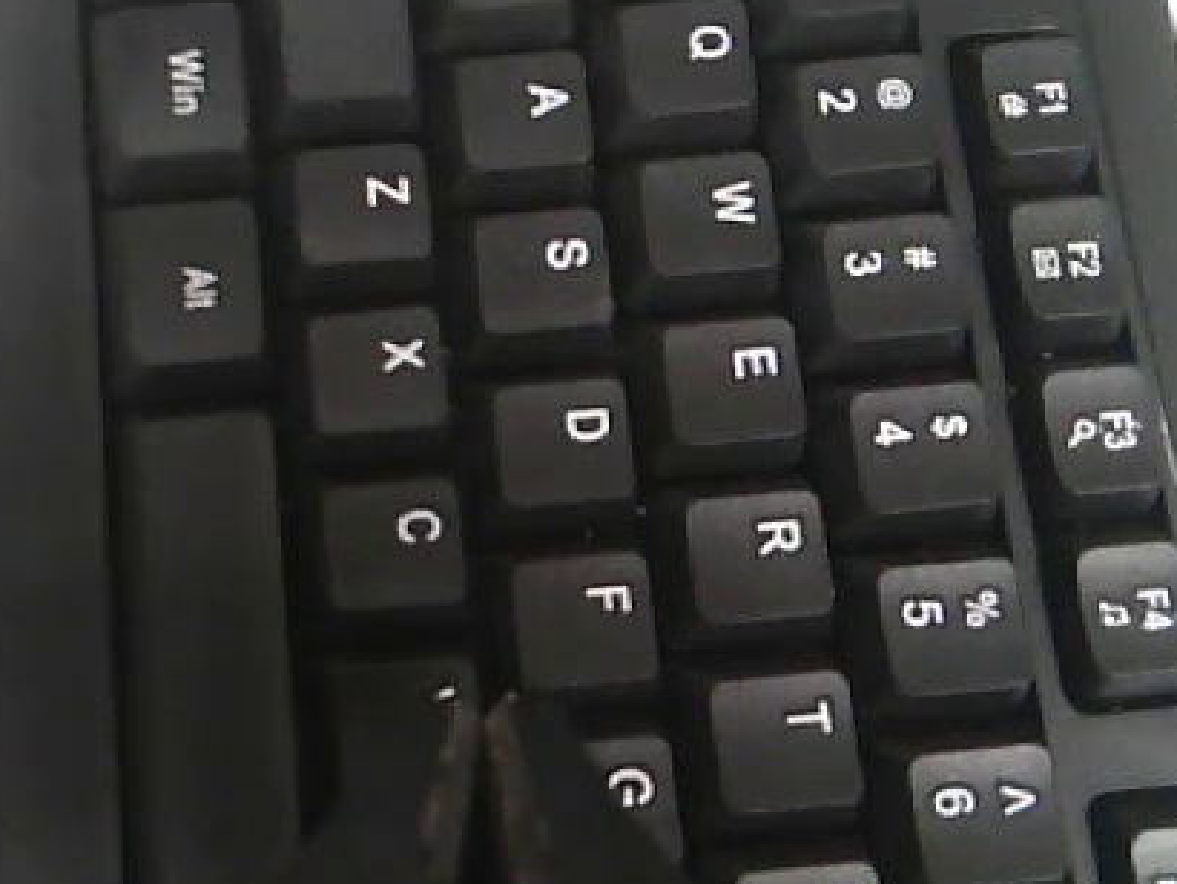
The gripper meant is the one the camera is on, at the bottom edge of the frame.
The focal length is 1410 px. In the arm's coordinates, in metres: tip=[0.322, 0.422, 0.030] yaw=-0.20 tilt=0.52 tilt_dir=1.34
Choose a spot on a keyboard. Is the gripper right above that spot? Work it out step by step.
Keyboard: pixel (638, 285)
Where the gripper would land: (466, 852)
Error right in the picture ≈ 0.017 m
Error up in the picture ≈ 0.061 m
Picture right, in the arm's axes = (cos(yaw), sin(yaw)) = (cos(-0.20), sin(-0.20)) = (0.980, -0.199)
Picture up, in the arm's axes = (-sin(yaw), cos(yaw)) = (0.199, 0.980)
Move = error right * picture right + error up * picture up = 0.017 * (0.980, -0.199) + 0.061 * (0.199, 0.980) = (0.029, 0.056) m
Target = tip + move = (0.322, 0.422) + (0.029, 0.056) = (0.351, 0.478) m
Length of the move = sqrt(0.029^2 + 0.056^2) = 0.063 m
Lined up (within 0.02 m)? 0.063 >= 0.02, so no
